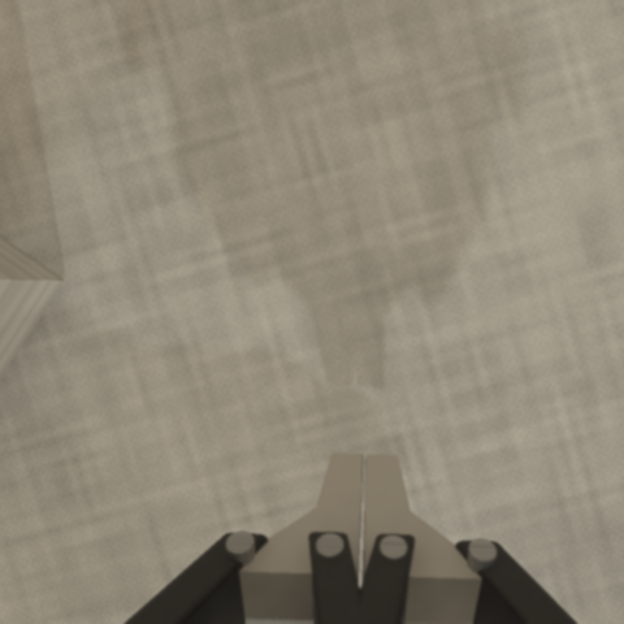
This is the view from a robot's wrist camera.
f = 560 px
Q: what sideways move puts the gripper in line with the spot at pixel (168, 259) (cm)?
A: Probably 5.0 cm left.
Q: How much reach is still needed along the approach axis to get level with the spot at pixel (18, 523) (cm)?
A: 1.1 cm.
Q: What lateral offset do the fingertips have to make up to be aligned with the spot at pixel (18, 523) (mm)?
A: 90 mm left, roughly.
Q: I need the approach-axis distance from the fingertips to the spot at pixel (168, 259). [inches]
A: 1.6 in more.
